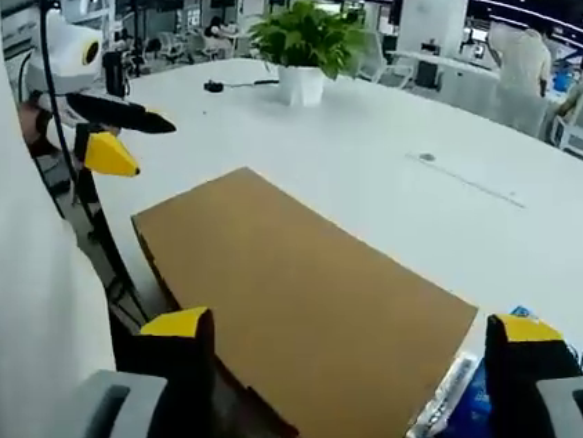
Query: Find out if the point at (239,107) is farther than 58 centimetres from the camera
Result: Yes.
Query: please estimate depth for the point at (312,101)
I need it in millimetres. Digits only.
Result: 857
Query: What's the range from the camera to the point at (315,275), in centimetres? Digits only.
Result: 22.3
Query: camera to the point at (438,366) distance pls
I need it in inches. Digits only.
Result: 6.0
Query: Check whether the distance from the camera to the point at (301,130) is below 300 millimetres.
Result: No.
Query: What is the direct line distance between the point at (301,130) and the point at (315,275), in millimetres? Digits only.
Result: 541
